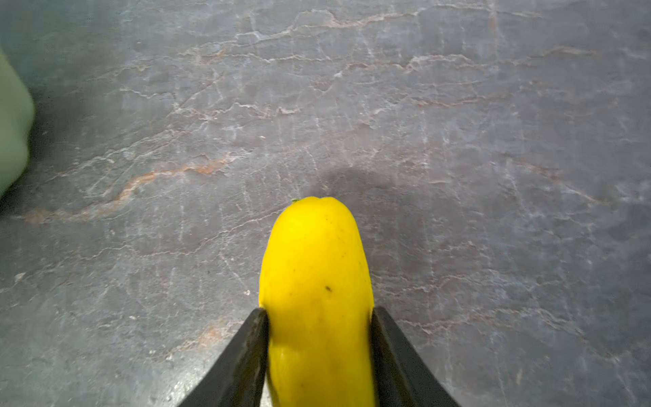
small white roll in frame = Nope
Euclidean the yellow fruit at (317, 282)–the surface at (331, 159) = 8.3 cm
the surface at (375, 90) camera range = 15.5 cm
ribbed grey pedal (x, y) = No ribbed grey pedal in this image
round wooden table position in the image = Can't see any round wooden table
